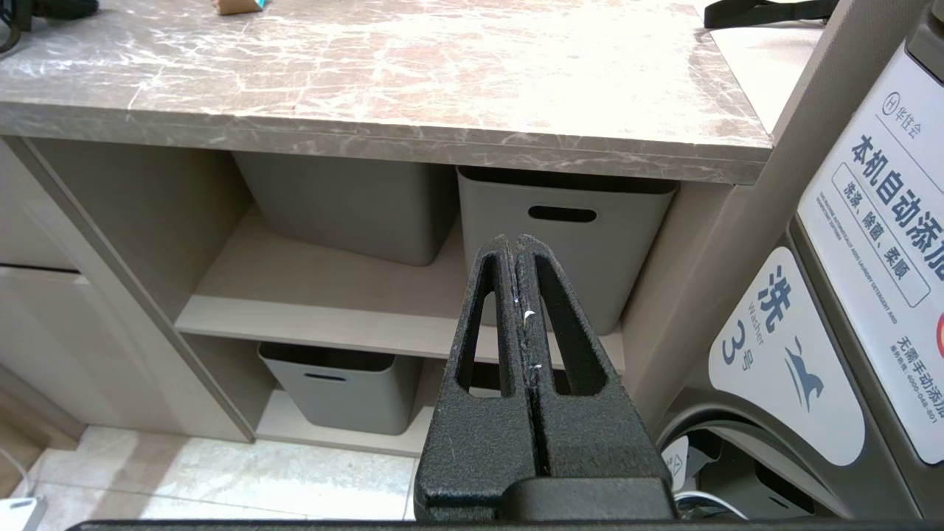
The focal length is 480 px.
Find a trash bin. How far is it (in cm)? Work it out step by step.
Position in the image: (349, 386)
Opposite edges: (279, 381), (414, 397)
Size in pixels = sqrt((414 - 279)^2 + (397 - 381)^2) = 136 px
Physical size ≈ 27.2 cm
Distance = focal length * physical size / size in pixels = 480 * 27.2 / 136 = 96.0 cm
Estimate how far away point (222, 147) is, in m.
0.444
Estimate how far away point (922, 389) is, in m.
0.217
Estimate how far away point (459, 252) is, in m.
0.897
